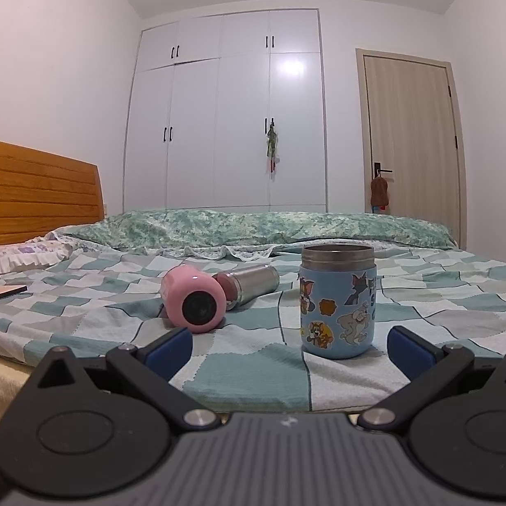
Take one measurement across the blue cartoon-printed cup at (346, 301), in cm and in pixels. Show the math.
Real span ≈ 7.7 cm
Endpoints: (299, 301), (375, 301)
Apparent span = 375 − 299 = 76 px
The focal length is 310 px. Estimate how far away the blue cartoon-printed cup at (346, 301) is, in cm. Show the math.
Depth = focal length × real span / apparent span = 310 × 7.7 / 76 = 31.4 cm
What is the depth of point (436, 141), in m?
2.278
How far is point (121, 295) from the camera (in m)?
0.556
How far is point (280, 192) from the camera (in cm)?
233.5
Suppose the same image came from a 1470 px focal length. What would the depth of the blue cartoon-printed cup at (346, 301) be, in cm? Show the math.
Depth = focal length × real span / apparent span = 1470 × 7.7 / 76 = 148.9 cm
